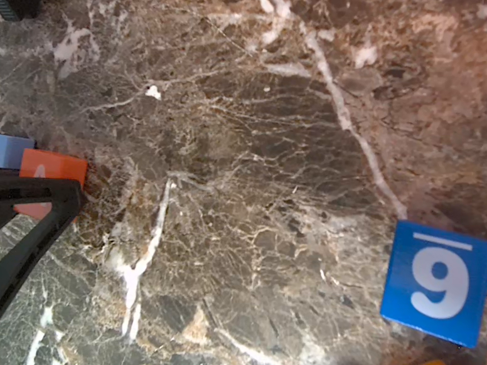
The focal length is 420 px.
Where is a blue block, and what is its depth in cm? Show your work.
Position in the image: (438, 276)
Edge pixels: (426, 332), (448, 232)
Span in pixels = √((448 − 426)² + (332 − 232)²) = 102 px
True span ≈ 3.0 cm
Depth = focal length × true span / span in pixels = 420 × 3.0 / 102 = 12.4 cm
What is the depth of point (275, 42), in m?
0.177
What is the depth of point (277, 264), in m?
0.169
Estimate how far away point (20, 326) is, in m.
0.225
